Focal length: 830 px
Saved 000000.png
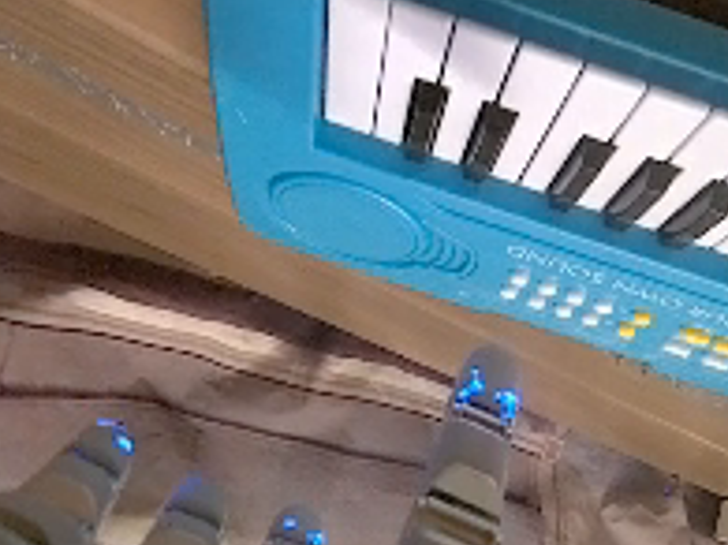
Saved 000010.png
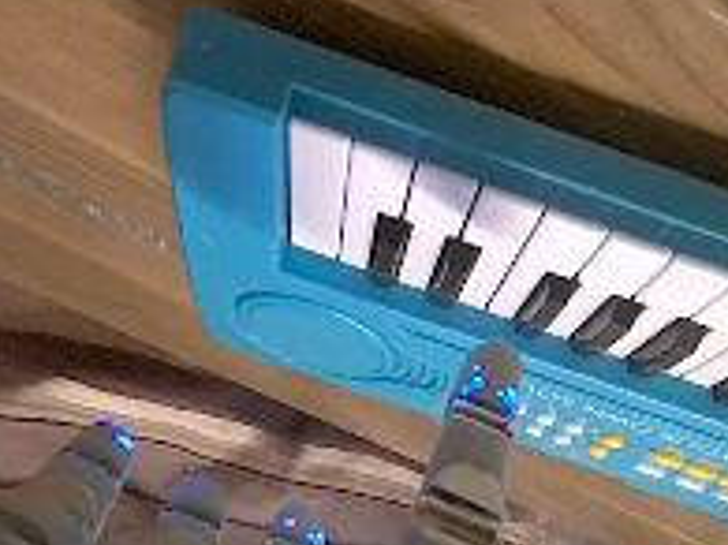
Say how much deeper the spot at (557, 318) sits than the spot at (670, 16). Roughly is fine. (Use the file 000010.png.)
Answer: It's 7 centimetres deeper.
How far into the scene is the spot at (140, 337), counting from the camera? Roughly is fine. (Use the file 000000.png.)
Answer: Roughly 66 centimetres from the viewpoint.
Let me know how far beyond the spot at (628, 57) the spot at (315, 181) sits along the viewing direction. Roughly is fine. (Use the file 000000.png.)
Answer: The gap is 8 centimetres.
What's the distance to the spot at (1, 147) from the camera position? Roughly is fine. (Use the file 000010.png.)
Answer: 38 centimetres, roughly.
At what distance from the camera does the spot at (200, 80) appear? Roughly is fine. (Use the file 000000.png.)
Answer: Maybe 36 centimetres.
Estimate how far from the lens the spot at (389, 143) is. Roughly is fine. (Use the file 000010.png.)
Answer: Its depth is about 20 centimetres.
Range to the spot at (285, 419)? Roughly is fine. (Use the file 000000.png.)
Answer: Around 74 centimetres.
